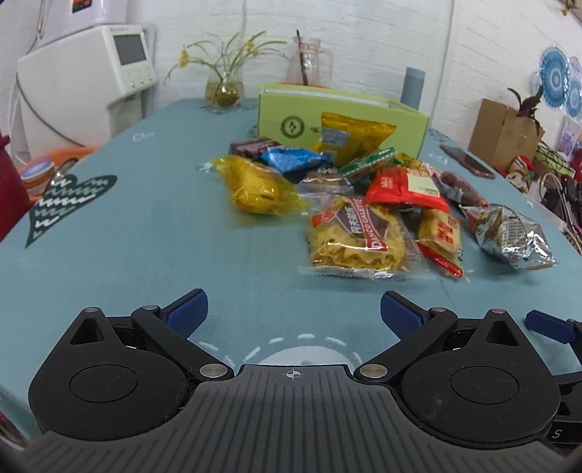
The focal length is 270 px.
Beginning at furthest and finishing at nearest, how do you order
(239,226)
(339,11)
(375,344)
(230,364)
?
1. (339,11)
2. (239,226)
3. (375,344)
4. (230,364)

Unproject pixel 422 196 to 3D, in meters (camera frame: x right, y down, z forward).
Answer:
(0.122, -0.031, 0.242)

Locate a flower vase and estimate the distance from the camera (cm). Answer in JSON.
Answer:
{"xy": [226, 86], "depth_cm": 62.3}

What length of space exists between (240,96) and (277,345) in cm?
67.1

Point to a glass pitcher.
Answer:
(309,64)

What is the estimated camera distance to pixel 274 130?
38.4 centimetres

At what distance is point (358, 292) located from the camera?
0.645 feet

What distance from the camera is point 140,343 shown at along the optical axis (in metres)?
0.080

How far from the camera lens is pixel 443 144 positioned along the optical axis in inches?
22.66

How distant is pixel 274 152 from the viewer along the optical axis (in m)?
0.300

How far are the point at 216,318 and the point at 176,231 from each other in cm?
10.3

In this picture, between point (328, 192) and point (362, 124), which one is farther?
point (362, 124)

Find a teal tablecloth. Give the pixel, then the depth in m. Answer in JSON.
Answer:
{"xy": [146, 237], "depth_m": 0.218}

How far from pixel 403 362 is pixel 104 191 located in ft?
1.146

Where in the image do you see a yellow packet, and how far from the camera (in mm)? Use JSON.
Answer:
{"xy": [258, 187], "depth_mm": 234}

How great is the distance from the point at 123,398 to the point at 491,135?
1.084 metres

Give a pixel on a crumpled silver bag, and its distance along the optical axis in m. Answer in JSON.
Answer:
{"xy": [513, 233], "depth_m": 0.203}

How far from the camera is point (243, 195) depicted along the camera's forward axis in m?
0.231

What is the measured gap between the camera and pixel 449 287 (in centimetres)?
20.6

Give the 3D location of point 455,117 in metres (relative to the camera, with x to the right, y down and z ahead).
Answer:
(0.587, -0.407, 0.815)

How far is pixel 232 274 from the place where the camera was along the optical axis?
19.8cm

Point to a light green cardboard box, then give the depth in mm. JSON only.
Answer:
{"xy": [404, 122], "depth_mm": 388}

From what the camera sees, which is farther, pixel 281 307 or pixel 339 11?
pixel 339 11
